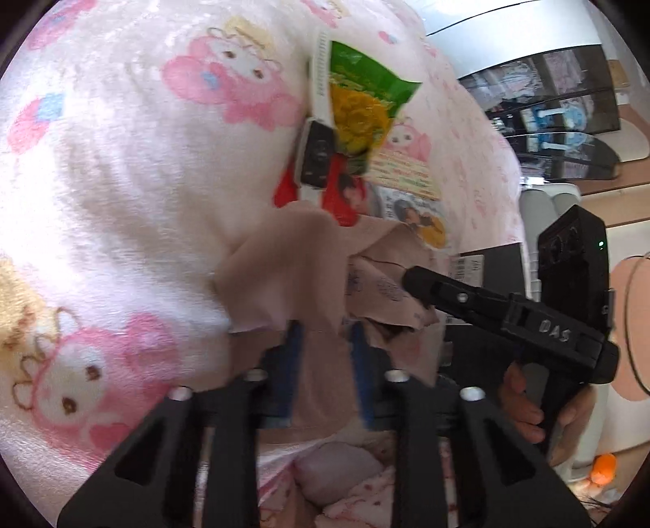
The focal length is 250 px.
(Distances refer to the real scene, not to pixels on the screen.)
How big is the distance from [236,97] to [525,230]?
1.399 m

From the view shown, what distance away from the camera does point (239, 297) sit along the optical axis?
10.1 centimetres

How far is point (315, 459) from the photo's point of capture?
13.6 cm

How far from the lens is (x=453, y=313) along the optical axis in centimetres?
13.4

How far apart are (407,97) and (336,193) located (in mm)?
135

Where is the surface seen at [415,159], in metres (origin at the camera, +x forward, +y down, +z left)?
(0.238, -0.115, -0.100)

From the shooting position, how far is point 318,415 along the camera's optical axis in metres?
0.116

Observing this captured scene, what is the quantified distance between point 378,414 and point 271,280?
6.9cm

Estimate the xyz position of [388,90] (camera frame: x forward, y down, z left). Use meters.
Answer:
(0.188, -0.166, -0.062)

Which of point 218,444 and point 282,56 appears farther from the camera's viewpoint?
point 282,56

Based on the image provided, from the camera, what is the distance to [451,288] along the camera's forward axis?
0.434ft

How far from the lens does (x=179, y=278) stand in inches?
3.26

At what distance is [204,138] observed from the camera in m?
0.085

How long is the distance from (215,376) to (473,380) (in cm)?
25.1

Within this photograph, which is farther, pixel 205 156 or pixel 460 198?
pixel 460 198

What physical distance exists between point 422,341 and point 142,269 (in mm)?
218

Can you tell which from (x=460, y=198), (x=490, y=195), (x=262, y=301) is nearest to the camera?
(x=262, y=301)

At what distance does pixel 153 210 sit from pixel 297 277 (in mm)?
67

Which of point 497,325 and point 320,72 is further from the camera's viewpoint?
point 320,72

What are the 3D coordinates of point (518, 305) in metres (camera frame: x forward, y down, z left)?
(0.099, 0.021, -0.102)

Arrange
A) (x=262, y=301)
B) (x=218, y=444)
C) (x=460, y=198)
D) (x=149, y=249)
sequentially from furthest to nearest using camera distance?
1. (x=460, y=198)
2. (x=262, y=301)
3. (x=149, y=249)
4. (x=218, y=444)

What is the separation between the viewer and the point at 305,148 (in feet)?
0.447

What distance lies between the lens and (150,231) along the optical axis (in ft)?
0.234
